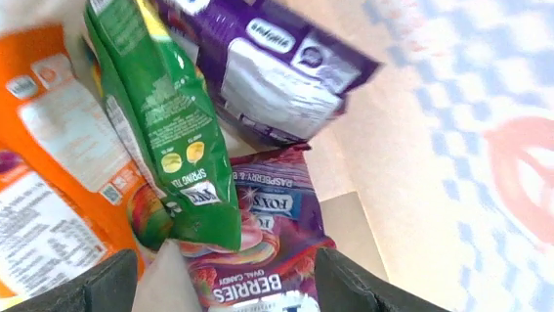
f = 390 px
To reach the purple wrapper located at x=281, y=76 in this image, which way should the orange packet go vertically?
up
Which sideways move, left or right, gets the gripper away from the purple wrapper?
left
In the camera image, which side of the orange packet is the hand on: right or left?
right
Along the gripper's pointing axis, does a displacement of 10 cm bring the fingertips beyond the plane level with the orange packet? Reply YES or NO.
YES
